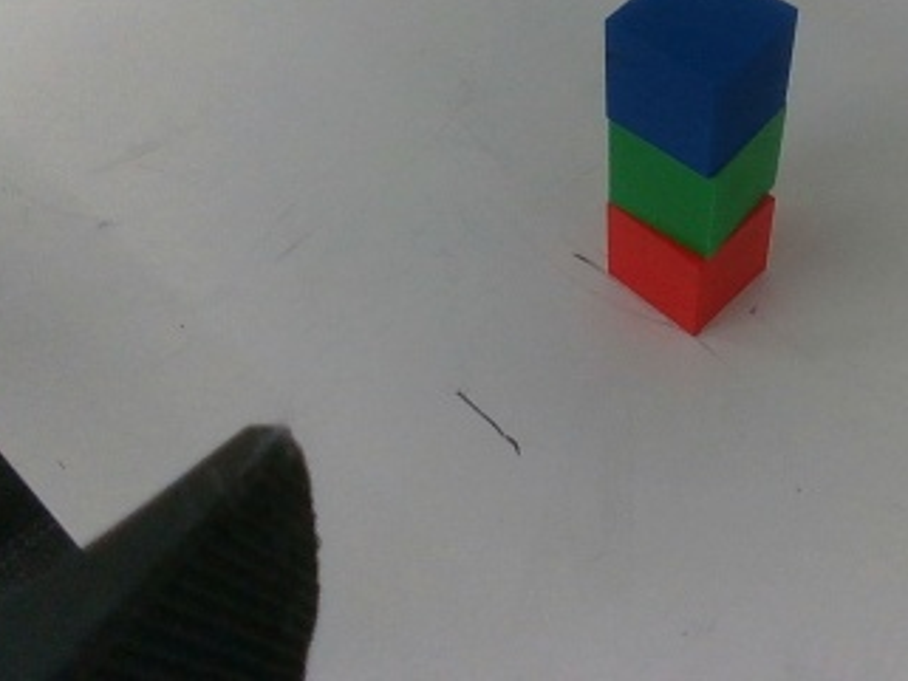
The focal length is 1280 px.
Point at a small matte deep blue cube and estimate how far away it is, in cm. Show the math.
Position in the image: (705, 29)
Edge pixels: (618, 12), (778, 109)
Span in the image = sqrt((778 - 618)**2 + (109 - 12)**2) = 187 px
Physical span ~ 7.1 cm
Depth = focal length * physical span / span in the image = 1280 * 7.1 / 187 = 48.6 cm
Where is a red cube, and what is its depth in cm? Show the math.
Position in the image: (685, 283)
Edge pixels: (609, 270), (764, 262)
Span in the image = sqrt((764 - 609)**2 + (270 - 262)**2) = 155 px
Physical span ~ 6.7 cm
Depth = focal length * physical span / span in the image = 1280 * 6.7 / 155 = 55.3 cm
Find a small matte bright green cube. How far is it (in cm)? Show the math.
Position in the image: (691, 204)
Edge pixels: (611, 192), (772, 181)
Span in the image = sqrt((772 - 611)**2 + (192 - 181)**2) = 161 px
Physical span ~ 6.5 cm
Depth = focal length * physical span / span in the image = 1280 * 6.5 / 161 = 51.7 cm
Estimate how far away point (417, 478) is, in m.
0.498
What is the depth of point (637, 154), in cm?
49.2
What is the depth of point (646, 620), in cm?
46.3
